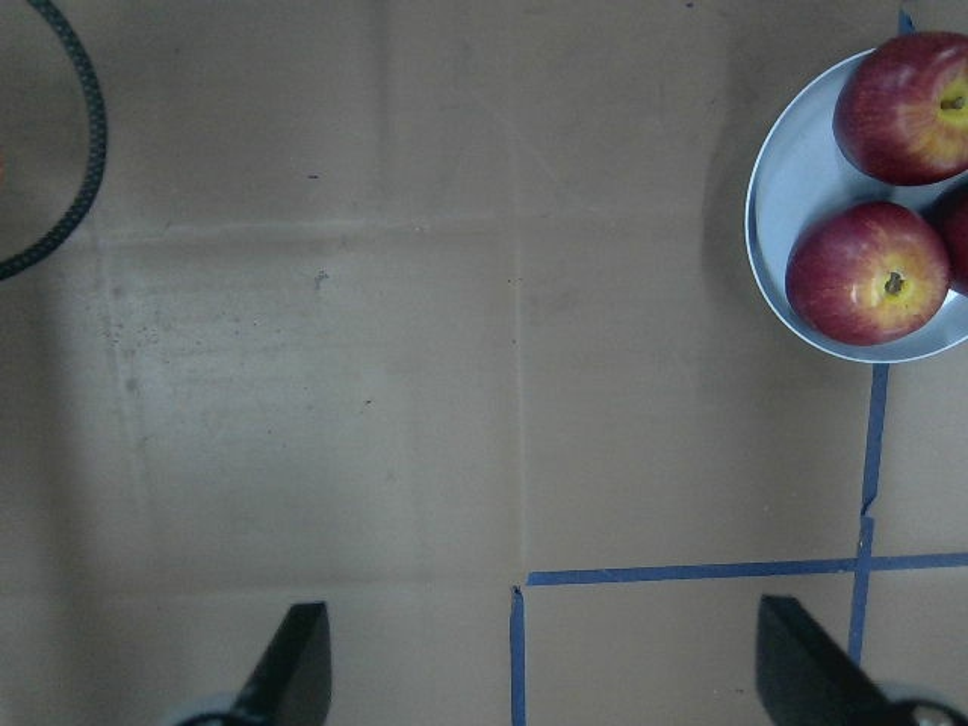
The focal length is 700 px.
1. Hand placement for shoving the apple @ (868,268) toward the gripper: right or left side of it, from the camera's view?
right
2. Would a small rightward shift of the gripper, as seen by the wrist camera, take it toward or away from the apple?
toward
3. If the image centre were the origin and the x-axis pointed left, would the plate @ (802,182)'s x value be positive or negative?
negative
